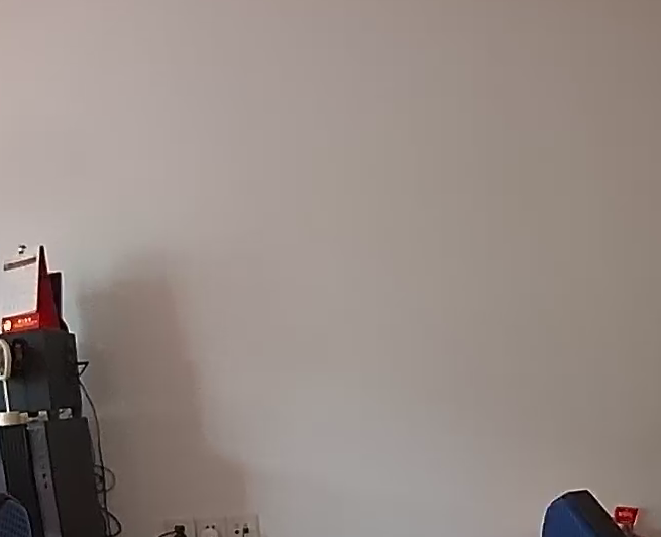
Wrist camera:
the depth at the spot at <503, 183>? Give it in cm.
174 cm
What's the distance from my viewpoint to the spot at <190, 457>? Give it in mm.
1572 mm
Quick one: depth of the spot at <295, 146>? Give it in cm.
175 cm
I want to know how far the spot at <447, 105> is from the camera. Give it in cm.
179 cm
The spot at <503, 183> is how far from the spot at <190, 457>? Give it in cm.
116 cm
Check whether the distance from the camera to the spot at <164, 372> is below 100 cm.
no
